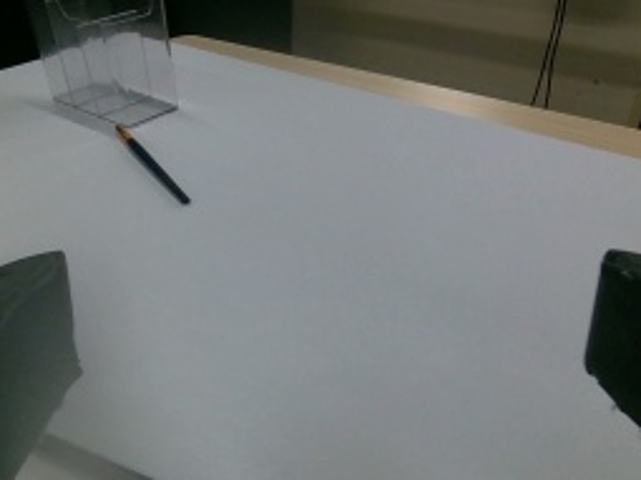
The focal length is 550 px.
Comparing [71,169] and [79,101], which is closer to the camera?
[71,169]

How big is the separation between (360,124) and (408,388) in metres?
0.267

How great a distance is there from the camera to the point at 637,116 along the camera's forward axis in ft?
4.558

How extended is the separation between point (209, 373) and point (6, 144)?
31.5cm

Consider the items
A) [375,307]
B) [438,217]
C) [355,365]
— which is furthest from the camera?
[438,217]

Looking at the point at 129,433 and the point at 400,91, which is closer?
the point at 129,433

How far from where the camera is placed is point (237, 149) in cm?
40.7

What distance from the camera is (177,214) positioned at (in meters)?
0.334

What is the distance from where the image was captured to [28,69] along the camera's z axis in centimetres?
58.8

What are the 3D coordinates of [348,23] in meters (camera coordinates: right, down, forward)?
(0.075, -0.614, 1.554)

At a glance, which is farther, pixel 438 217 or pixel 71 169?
pixel 71 169

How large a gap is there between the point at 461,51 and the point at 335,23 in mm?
368

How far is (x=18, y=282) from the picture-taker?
7.5cm

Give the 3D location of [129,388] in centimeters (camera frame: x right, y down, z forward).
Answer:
(-8.0, 6.2, 22.2)

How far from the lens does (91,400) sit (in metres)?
0.216

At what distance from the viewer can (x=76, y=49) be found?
0.437 m

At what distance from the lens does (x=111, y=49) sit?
416 millimetres

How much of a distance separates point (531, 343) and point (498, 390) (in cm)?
3.3

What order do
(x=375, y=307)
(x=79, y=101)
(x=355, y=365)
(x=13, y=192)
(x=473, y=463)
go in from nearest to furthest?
(x=473, y=463)
(x=355, y=365)
(x=375, y=307)
(x=13, y=192)
(x=79, y=101)

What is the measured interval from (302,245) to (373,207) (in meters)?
0.057

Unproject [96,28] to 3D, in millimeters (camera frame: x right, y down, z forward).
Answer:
(-174, -164, 409)

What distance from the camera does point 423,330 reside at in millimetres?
250

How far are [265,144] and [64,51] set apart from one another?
0.664ft
